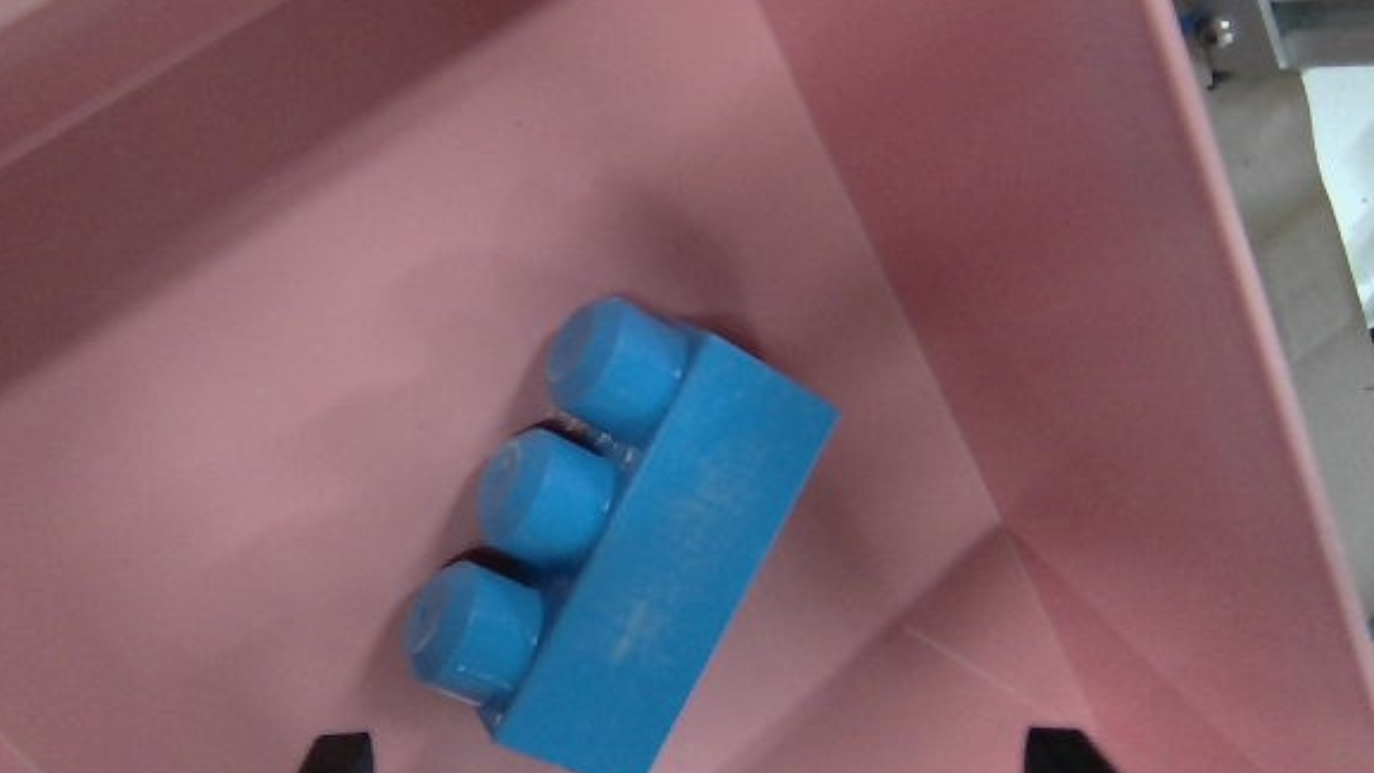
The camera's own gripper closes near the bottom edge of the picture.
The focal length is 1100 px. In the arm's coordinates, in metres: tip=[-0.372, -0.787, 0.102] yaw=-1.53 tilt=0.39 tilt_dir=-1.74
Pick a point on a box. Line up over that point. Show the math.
Box: pixel (241, 200)
Where the gripper would land: (547, 566)
Offset right in the image ≈ -0.052 m
Offset up in the image ≈ 0.076 m
Image right, in the arm's axes = (cos(yaw), sin(yaw)) = (cos(-1.53), sin(-1.53)) = (0.041, -0.999)
Image up, in the arm's axes = (-sin(yaw), cos(yaw)) = (0.999, 0.041)
Move = offset right × image right + offset up × image up = -0.052 × (0.041, -0.999) + 0.076 × (0.999, 0.041) = (0.074, 0.055) m
Goal = tip + move = (-0.372, -0.787) + (0.074, 0.055) = (-0.298, -0.732) m
Distance to move = √(0.074² + 0.055²) = 0.092 m
Lined up already (within 0.02 m)? 0.092 ≥ 0.02, so no
